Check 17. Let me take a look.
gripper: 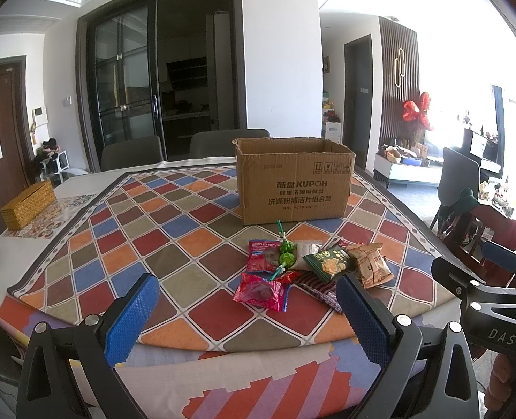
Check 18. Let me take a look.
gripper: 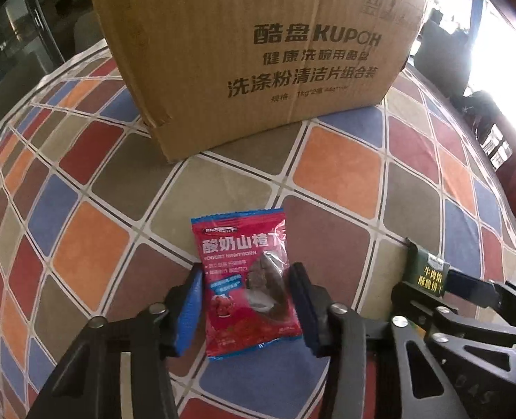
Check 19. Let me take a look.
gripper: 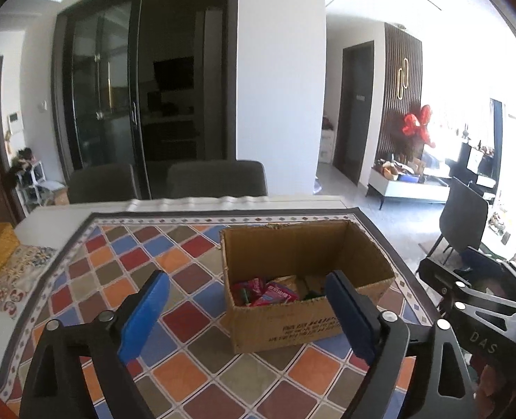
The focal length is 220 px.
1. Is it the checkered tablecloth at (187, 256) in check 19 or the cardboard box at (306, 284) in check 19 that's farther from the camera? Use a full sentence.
As for the checkered tablecloth at (187, 256) in check 19 and the cardboard box at (306, 284) in check 19, the farther away is the checkered tablecloth.
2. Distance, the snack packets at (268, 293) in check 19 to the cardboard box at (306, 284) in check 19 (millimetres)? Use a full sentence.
The direct distance between the snack packets at (268, 293) in check 19 and the cardboard box at (306, 284) in check 19 works out to 104 mm.
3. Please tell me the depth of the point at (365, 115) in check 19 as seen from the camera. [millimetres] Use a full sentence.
Seen from the camera, the point at (365, 115) in check 19 lies at a depth of 2595 mm.
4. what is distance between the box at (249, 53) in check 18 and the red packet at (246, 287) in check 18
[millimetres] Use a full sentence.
A straight line from the box at (249, 53) in check 18 to the red packet at (246, 287) in check 18 would be 125 mm long.
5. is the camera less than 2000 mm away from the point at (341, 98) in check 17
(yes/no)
No
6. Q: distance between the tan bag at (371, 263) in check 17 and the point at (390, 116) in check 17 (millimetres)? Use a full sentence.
The distance from the tan bag at (371, 263) in check 17 to the point at (390, 116) in check 17 is 2771 mm.
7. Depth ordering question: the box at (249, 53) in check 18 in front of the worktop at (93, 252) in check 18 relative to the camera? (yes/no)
Yes
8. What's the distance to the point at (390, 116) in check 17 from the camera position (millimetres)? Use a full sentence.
The picture puts the point at (390, 116) in check 17 at a depth of 2193 mm.
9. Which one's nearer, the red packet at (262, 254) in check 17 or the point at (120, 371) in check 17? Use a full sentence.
Between the red packet at (262, 254) in check 17 and the point at (120, 371) in check 17, the one more in the foreground is the point at (120, 371) in check 17.
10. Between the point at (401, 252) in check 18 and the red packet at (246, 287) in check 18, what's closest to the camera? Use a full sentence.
Between the point at (401, 252) in check 18 and the red packet at (246, 287) in check 18, the one that comes first in depth is the red packet at (246, 287) in check 18.
